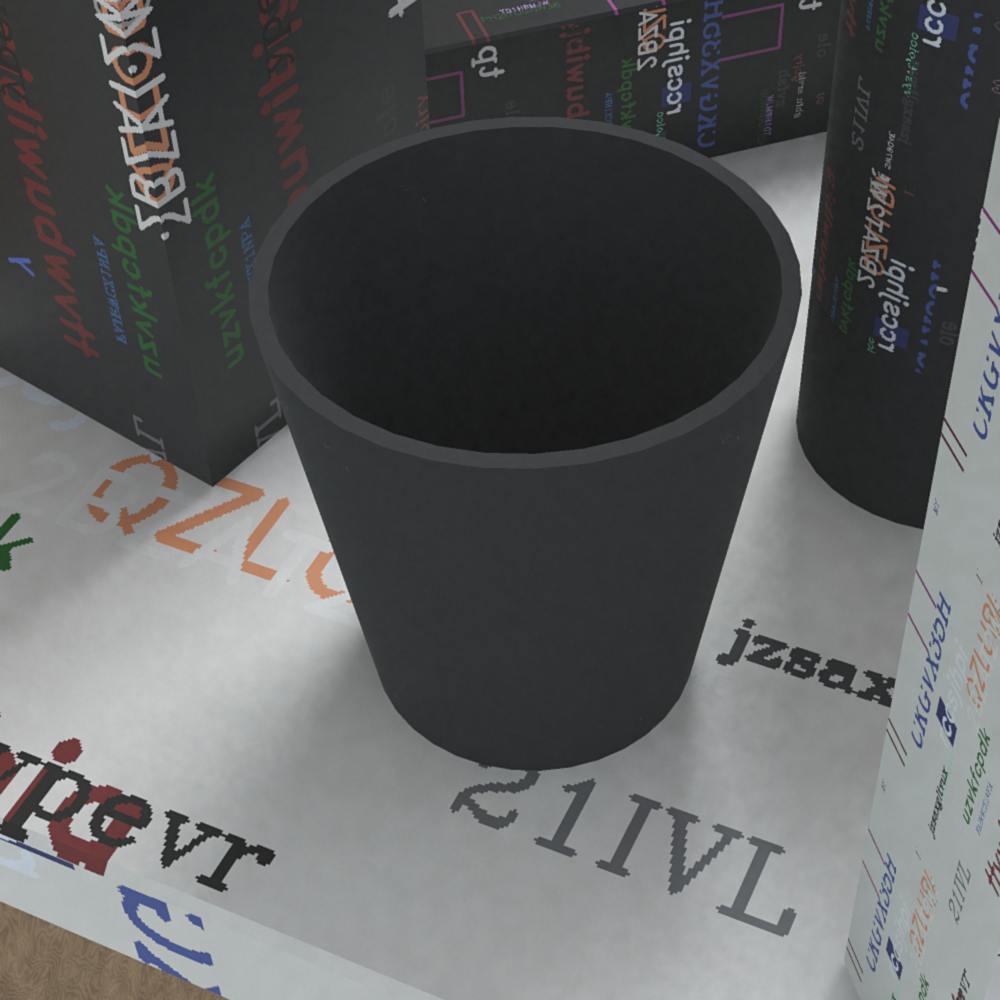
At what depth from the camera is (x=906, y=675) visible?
255 mm

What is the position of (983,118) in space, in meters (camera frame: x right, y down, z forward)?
(0.079, -0.062, 0.311)

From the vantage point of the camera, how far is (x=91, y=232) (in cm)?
36.2

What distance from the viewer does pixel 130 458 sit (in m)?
0.400

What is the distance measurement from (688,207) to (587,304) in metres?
0.031

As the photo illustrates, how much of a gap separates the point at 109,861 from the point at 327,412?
10.1 cm

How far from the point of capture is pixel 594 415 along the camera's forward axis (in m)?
0.360

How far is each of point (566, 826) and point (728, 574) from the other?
6.7 cm

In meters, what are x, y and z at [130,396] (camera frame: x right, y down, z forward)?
(-0.076, -0.021, 0.391)

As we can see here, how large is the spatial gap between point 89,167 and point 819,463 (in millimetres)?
155

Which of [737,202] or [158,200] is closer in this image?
[737,202]

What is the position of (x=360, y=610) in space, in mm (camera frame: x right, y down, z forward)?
(-24, 19, 328)

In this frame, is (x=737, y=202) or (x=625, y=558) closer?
(x=625, y=558)

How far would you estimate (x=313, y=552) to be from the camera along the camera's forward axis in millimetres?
380

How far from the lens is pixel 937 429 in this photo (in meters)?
0.360

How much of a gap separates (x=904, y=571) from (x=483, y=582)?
0.113m

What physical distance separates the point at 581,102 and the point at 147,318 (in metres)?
0.128

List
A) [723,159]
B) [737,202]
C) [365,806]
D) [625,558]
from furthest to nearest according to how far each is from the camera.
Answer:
[723,159] > [365,806] > [737,202] > [625,558]

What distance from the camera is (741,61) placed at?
45.0 cm

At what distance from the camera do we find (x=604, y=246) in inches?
13.29

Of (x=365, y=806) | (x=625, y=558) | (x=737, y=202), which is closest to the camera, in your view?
(x=625, y=558)

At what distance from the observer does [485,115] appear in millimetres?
437

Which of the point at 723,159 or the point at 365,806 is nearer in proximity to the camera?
the point at 365,806
